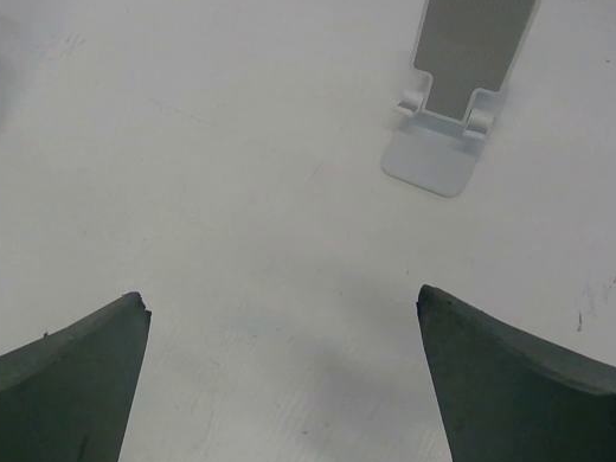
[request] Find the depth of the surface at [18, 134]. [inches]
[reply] 18.0 inches
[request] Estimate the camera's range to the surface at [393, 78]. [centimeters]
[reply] 40.3 centimeters
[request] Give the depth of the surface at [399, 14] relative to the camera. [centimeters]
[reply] 42.5 centimeters
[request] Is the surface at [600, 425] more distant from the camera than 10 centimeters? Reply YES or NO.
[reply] NO
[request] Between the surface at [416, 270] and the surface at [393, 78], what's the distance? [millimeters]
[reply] 170 millimeters
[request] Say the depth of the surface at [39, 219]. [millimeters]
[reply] 415 millimeters
